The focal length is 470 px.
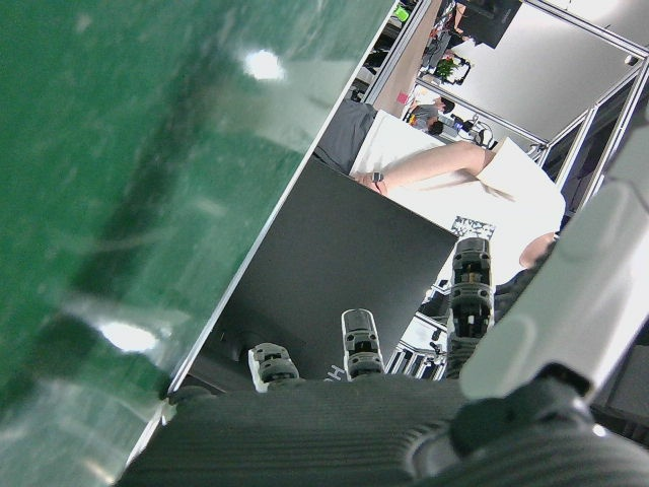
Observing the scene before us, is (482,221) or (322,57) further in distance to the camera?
(482,221)

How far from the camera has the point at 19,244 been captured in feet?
0.222

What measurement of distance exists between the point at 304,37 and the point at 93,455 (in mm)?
147

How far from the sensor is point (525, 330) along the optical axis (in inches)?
2.89

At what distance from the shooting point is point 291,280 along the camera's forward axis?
1.901ft

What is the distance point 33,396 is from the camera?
9.4 centimetres

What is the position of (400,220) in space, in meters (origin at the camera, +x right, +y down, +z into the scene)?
(0.084, -0.030, 0.531)

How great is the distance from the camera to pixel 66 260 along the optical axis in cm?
8.1

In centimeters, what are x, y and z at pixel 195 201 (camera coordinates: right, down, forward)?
(-3.5, -1.2, 12.7)

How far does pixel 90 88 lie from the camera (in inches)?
2.57

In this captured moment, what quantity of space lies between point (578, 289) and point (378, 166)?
47.46 inches

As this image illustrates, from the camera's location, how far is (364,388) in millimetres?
98

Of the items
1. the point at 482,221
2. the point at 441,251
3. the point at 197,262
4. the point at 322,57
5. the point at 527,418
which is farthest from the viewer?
the point at 482,221

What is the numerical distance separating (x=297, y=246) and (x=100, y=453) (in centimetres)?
42.1

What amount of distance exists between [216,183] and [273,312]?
47.2 centimetres

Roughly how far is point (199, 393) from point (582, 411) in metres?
0.102

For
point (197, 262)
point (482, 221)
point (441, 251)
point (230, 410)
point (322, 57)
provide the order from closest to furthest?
point (230, 410) → point (197, 262) → point (322, 57) → point (441, 251) → point (482, 221)

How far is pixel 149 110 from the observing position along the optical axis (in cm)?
8.2

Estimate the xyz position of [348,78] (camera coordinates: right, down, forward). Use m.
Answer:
(0.012, -0.091, 0.253)

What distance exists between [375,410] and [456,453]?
0.063ft

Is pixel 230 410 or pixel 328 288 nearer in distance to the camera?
pixel 230 410

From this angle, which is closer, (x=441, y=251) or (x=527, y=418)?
(x=527, y=418)

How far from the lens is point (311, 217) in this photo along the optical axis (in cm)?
55.8
